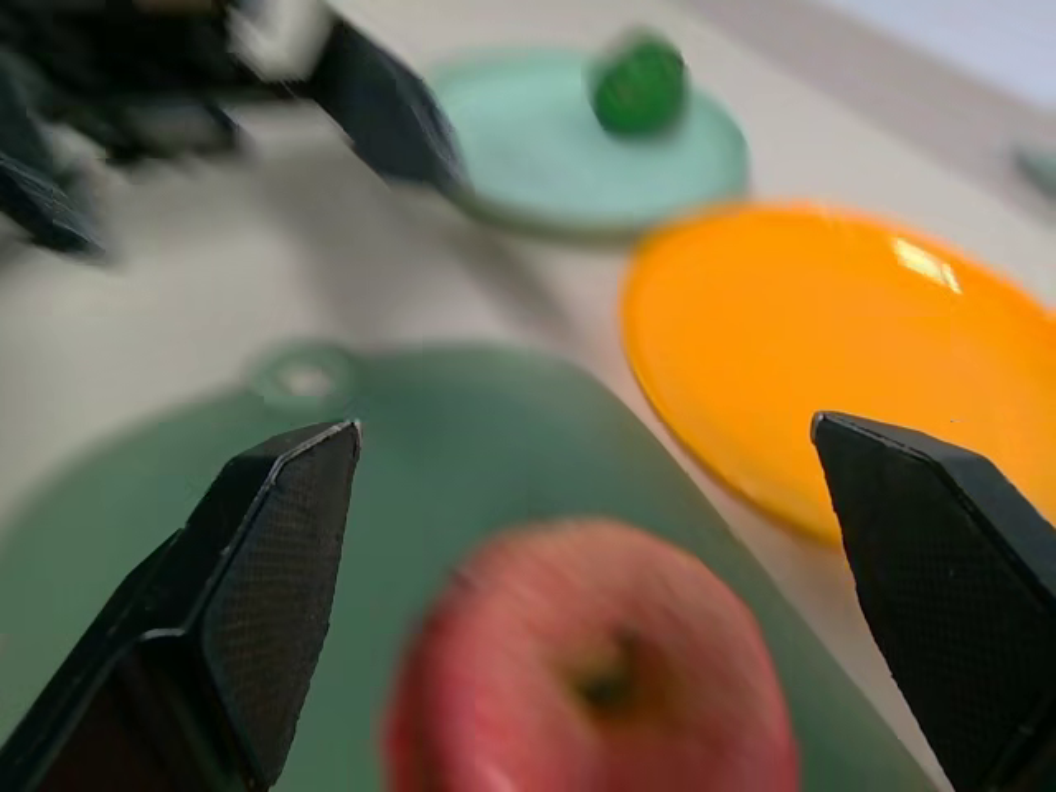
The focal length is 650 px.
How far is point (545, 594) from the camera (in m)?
0.12
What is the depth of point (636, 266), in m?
0.29
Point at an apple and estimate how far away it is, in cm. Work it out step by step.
Pixel: (584, 659)
Edge pixels: (406, 655), (768, 655)
Size in pixels = 768 − 406 = 362 px
True size ≈ 6.6 cm
Distance from the camera = focal length × true size ÷ size in pixels = 650 × 6.6 ÷ 362 = 11.9 cm
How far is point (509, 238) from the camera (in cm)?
30.7
